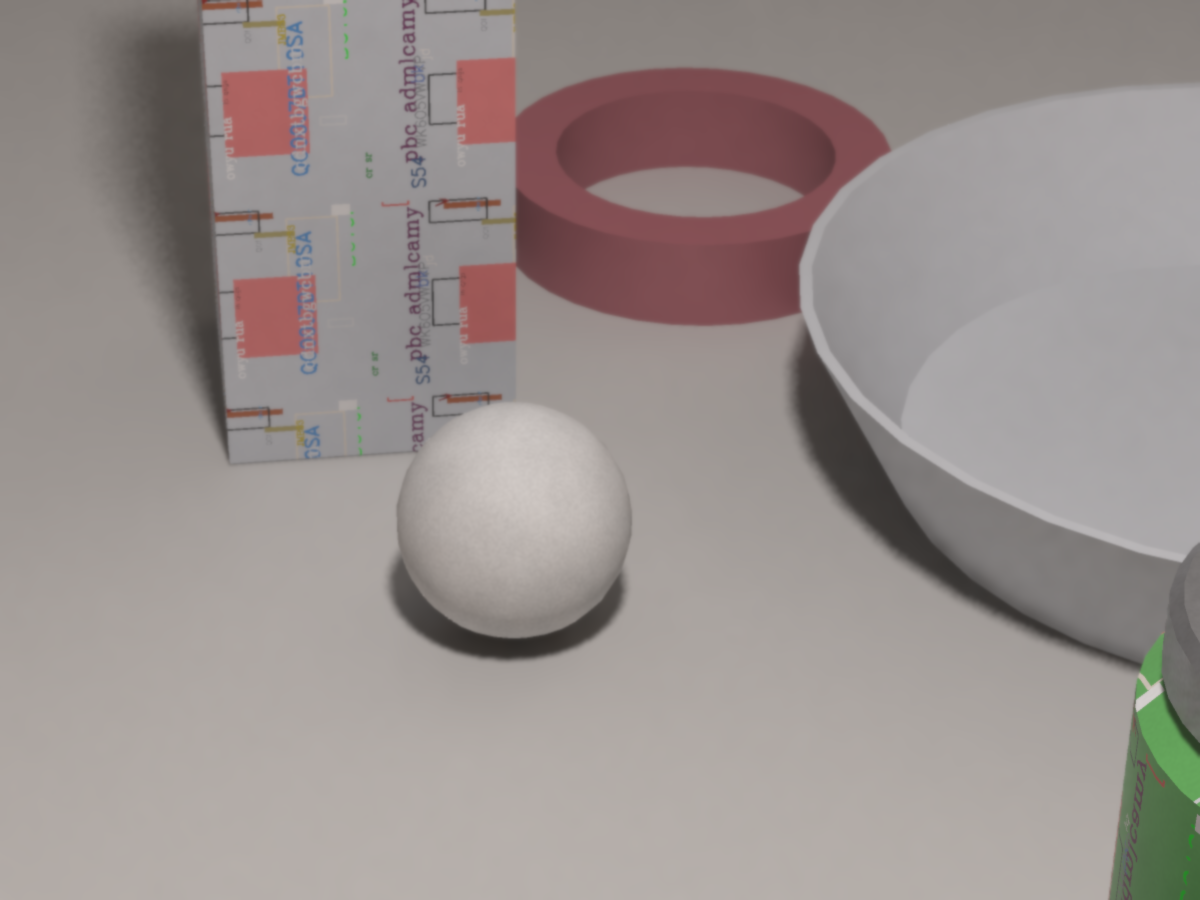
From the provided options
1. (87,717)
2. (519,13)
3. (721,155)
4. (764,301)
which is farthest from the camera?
(519,13)

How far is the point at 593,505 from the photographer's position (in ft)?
2.164

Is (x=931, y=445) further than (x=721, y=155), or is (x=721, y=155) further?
(x=721, y=155)

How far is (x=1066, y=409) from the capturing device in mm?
763

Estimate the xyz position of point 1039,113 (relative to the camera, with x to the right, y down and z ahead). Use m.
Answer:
(0.116, -0.089, 0.816)

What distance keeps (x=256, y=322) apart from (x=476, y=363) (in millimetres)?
54

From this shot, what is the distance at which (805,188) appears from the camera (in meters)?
0.866

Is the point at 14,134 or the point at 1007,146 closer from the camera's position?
the point at 1007,146

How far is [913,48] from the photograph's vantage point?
37.46 inches

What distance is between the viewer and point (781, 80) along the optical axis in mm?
875

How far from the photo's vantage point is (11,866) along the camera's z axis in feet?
2.025

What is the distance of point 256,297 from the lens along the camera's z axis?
2.364 feet

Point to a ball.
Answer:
(514,520)

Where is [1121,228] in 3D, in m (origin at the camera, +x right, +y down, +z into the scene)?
(0.139, -0.059, 0.824)

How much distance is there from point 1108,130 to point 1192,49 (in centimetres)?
14.5

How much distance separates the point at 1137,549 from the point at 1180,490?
9.9 centimetres

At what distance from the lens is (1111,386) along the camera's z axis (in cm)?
77.3

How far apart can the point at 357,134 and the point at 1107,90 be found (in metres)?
0.228
